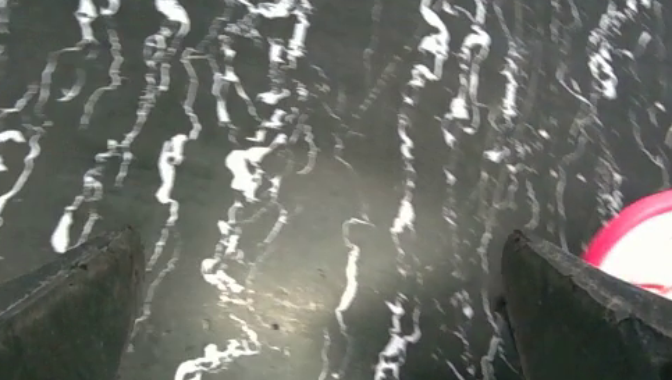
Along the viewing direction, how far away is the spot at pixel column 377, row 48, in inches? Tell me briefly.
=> Looks like 19.5 inches.
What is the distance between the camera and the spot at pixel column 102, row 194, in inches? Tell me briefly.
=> 15.9 inches from the camera.
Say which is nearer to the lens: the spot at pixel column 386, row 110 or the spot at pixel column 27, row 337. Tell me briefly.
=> The nearer one is the spot at pixel column 27, row 337.
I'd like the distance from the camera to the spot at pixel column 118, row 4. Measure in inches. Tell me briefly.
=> Around 17.6 inches.
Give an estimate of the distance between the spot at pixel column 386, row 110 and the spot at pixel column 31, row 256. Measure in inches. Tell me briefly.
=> Somewhere around 10.9 inches.
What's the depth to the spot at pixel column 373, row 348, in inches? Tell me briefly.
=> Maybe 16.7 inches.
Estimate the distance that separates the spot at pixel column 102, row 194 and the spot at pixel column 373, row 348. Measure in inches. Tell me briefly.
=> I'd say 8.4 inches.
